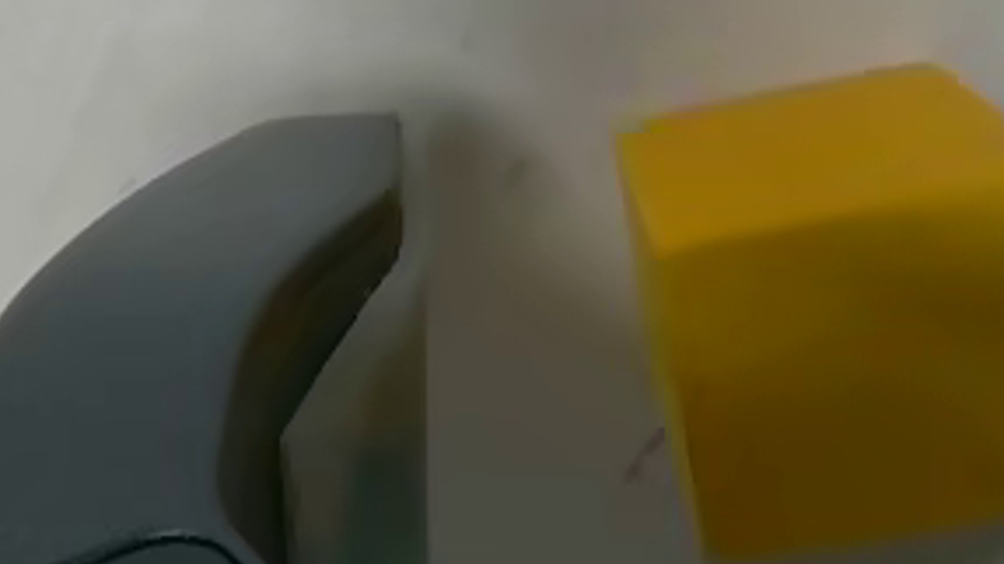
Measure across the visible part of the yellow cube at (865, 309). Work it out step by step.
Actual size ≈ 5.0 cm
Opposite edges: (828, 82), (904, 538)
Apparent size = sqrt((904 - 828)^2 + (538 - 82)^2) = 462 px
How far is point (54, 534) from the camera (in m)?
0.078
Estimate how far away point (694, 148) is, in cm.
14.7
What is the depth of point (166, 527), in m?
0.077
